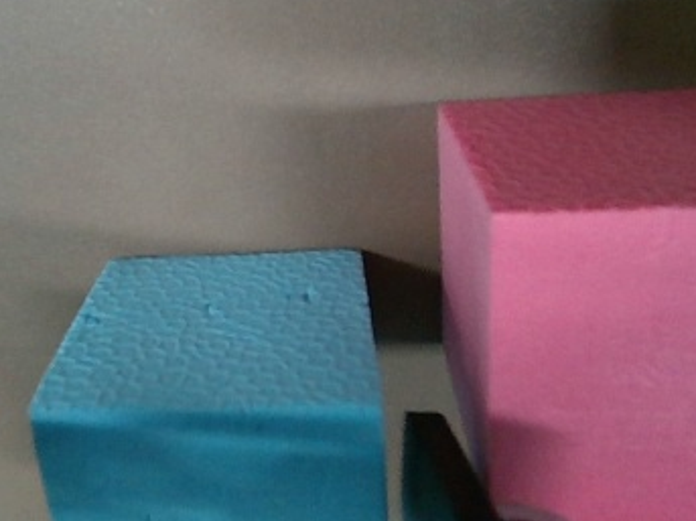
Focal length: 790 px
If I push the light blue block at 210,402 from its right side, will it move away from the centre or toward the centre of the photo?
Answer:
Away from the centre
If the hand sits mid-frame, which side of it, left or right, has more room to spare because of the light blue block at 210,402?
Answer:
Right
